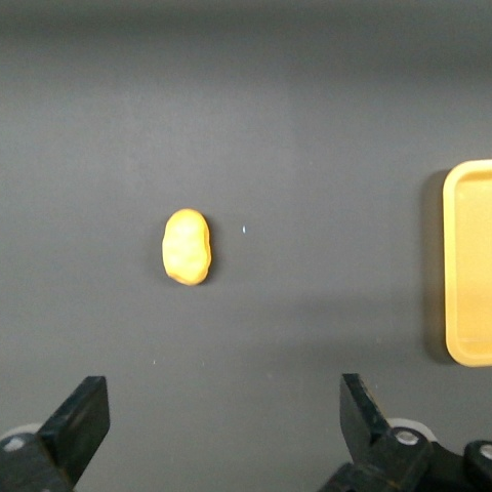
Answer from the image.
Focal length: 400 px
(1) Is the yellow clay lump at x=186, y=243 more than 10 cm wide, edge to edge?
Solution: no
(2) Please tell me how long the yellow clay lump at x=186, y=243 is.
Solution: 9.4 cm
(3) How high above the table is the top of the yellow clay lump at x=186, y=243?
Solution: 4.5 cm
